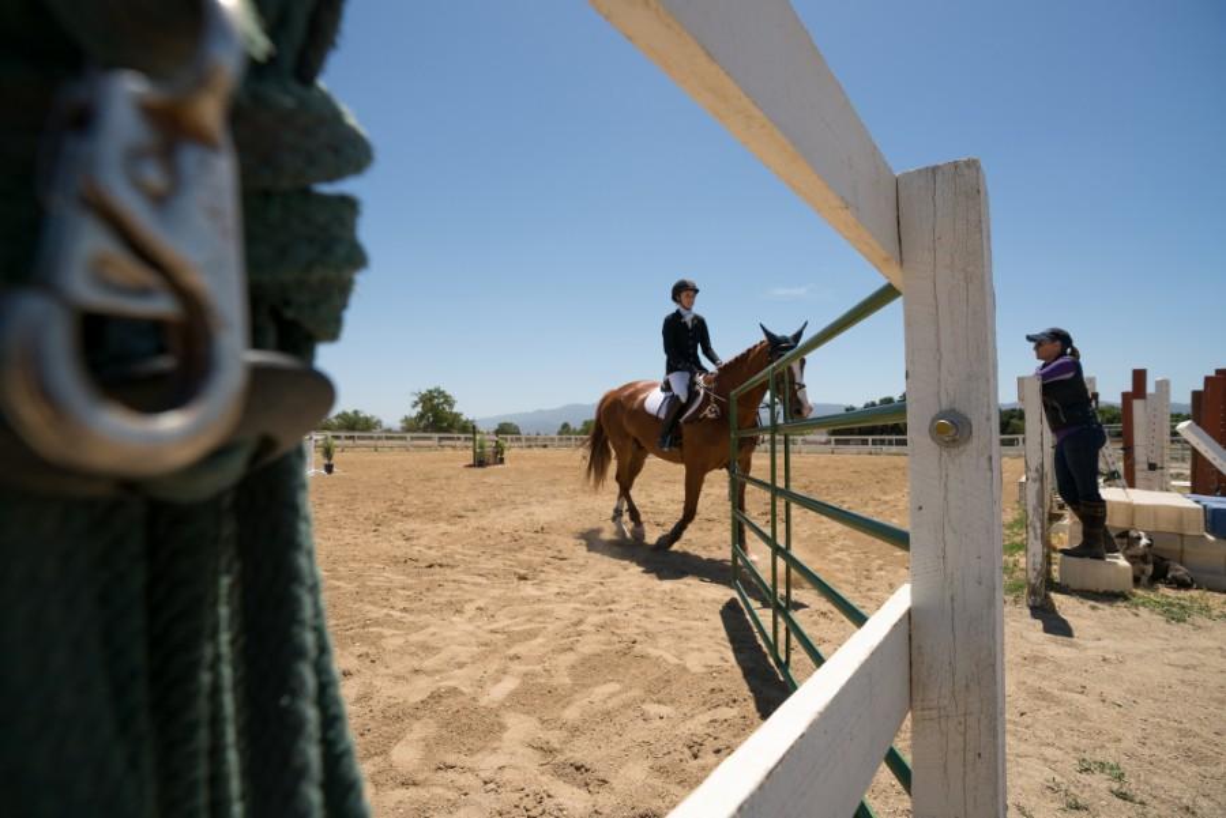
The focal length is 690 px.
1. Estimate the distance from the camera to the white jump block at [1153, 511].
1) 4.60 m
2) 2.25 m
1
2. Find the real distance, not the image one, between the point at [202, 361] and the white wooden post at [1034, 492].
1) 2.11 m
2) 4.42 m
2
3. From the camera's viewpoint, is the point at [173, 647] closer in than the white wooden post at [1034, 492]?
1) Yes
2) No
1
4. am i right that the point at [966, 222] is further from camera than the point at [202, 361]
1) Yes
2) No
1
